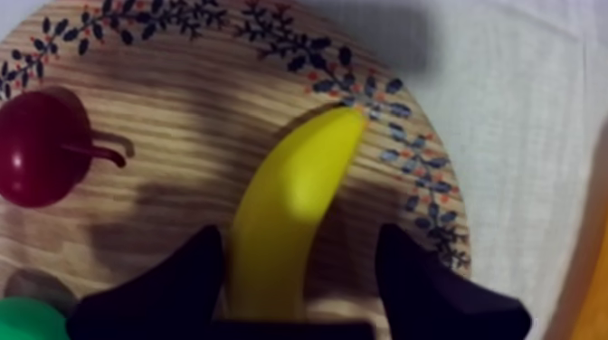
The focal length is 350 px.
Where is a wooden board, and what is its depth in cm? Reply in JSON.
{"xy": [197, 76], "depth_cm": 12.9}
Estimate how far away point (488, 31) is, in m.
0.146
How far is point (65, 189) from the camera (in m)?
0.114
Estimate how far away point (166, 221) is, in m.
0.141
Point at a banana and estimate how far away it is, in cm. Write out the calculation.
Pixel: (294, 184)
Opposite edges: (243, 198), (319, 222)
Span in the image = sqrt((319 - 243)^2 + (222 - 198)^2) = 80 px
Physical span: about 2.8 cm
Depth = focal length * physical span / span in the image = 350 * 2.8 / 80 = 12.2 cm
